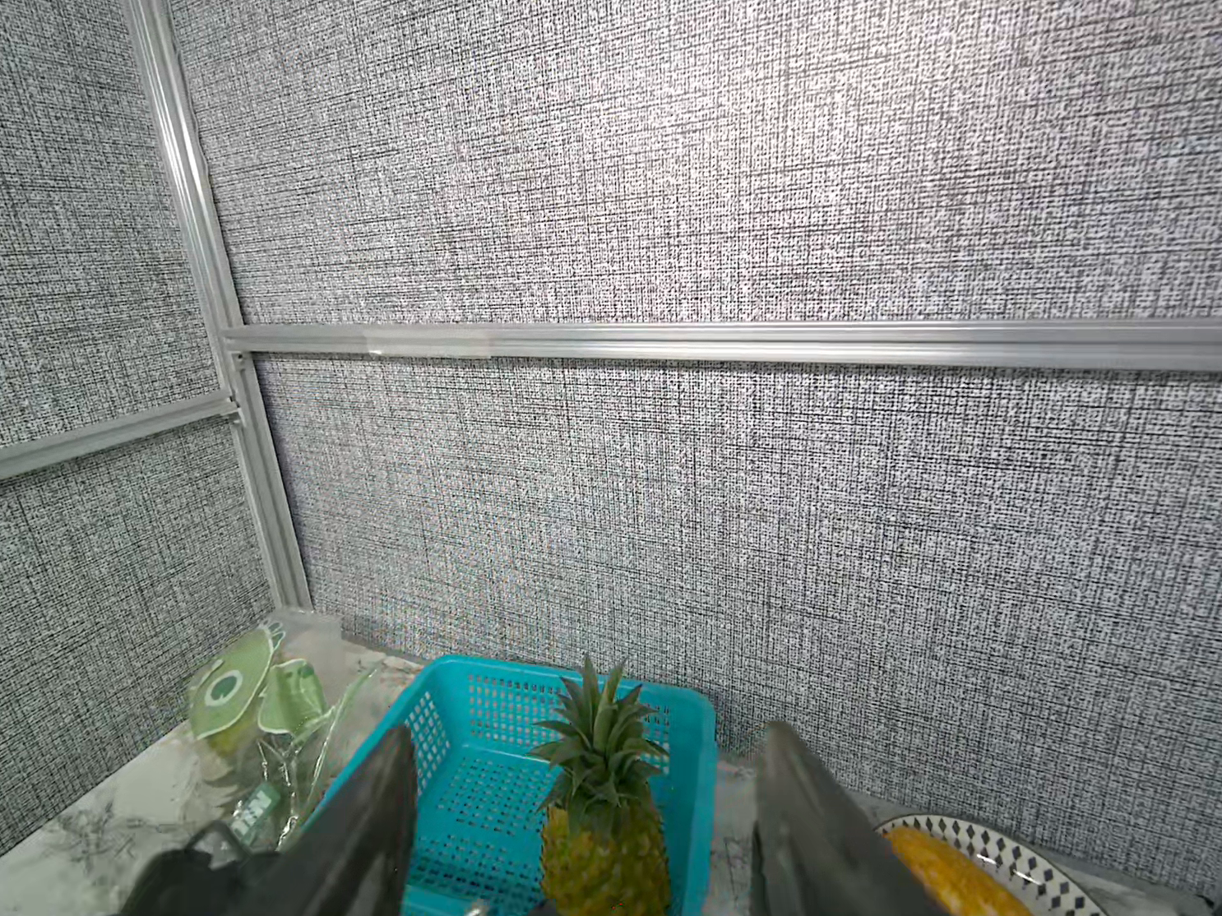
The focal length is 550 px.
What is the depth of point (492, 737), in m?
0.69
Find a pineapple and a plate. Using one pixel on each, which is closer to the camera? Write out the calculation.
Pineapple: at (605, 860), depth ≈ 42.6 cm
Plate: at (1066, 912), depth ≈ 47.7 cm
Compare the depths: 42.6 < 47.7
Closer: pineapple
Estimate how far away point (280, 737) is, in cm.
59.6
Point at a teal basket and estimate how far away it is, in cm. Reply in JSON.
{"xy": [474, 706], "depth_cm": 69.5}
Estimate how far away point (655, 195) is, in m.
0.54
